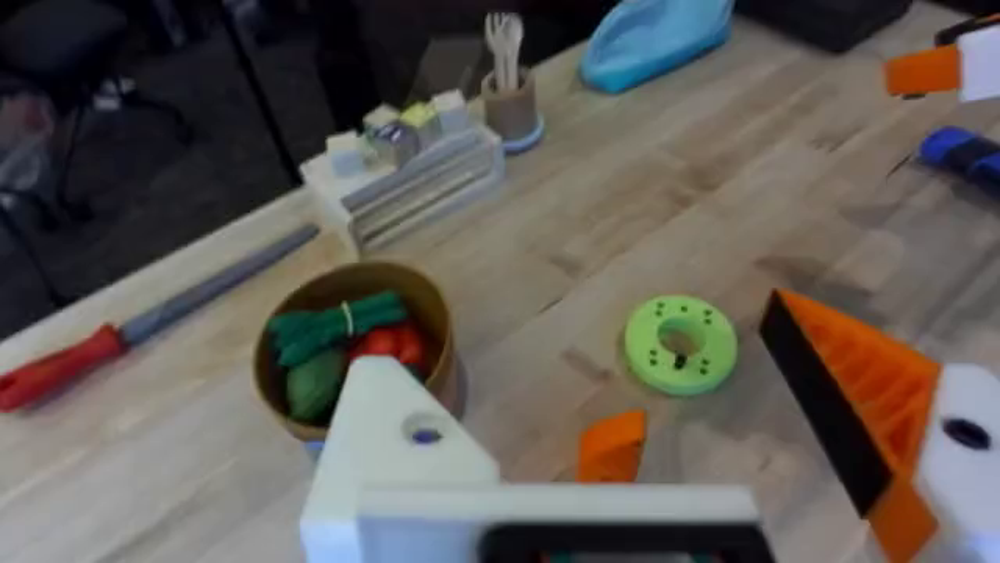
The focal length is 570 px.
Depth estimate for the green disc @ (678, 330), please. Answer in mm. Approximately 482 mm.
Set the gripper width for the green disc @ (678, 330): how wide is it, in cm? Best guess: 8.7 cm.
